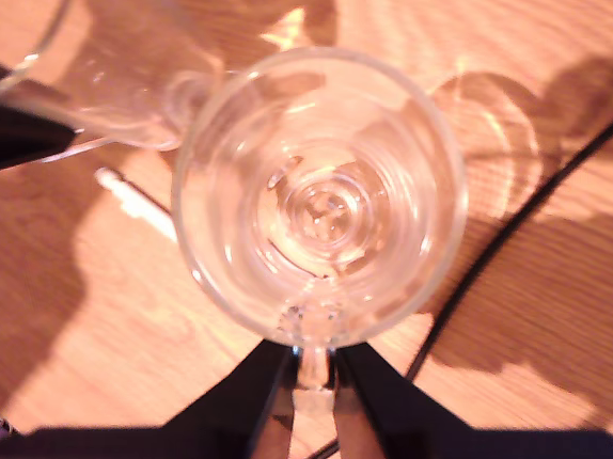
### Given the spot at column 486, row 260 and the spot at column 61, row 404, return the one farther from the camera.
The spot at column 61, row 404.

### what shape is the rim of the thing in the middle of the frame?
The rim is round.

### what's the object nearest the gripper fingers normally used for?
Holding drinks.

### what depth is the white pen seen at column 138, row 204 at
Around 249 millimetres.

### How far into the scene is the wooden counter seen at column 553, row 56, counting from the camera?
Around 192 millimetres.

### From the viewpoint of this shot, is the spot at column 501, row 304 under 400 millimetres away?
Yes.

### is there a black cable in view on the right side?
Yes, there is.

